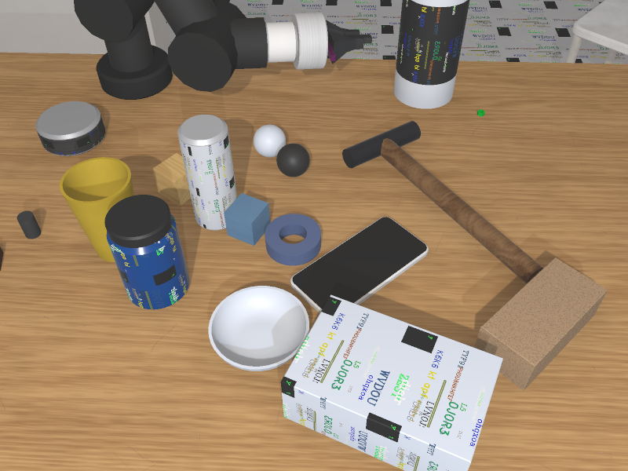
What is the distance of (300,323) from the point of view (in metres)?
0.627

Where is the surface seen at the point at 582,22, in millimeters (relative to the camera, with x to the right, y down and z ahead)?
(801, -637, 1853)

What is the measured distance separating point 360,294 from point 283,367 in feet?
0.378

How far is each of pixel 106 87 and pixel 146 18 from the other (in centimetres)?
124.4

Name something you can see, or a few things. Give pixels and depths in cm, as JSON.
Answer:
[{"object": "can", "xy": [208, 168], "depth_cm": 66.2}, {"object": "cap", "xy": [29, 224], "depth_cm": 71.4}]

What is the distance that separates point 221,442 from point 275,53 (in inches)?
19.11

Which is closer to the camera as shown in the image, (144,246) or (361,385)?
(361,385)

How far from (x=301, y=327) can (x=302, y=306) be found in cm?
2.1

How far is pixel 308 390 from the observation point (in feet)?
1.700

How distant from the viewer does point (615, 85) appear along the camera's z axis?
0.937m

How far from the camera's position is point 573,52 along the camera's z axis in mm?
1891

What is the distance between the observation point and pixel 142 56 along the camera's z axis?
904 millimetres

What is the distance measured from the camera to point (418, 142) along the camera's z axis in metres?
0.848

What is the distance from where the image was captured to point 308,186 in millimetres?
789

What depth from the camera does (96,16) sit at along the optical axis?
0.836 meters

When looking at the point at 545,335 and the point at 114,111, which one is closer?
the point at 545,335

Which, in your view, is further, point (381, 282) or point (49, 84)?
point (49, 84)

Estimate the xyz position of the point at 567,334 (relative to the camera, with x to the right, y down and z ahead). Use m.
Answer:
(0.241, 0.093, 0.588)
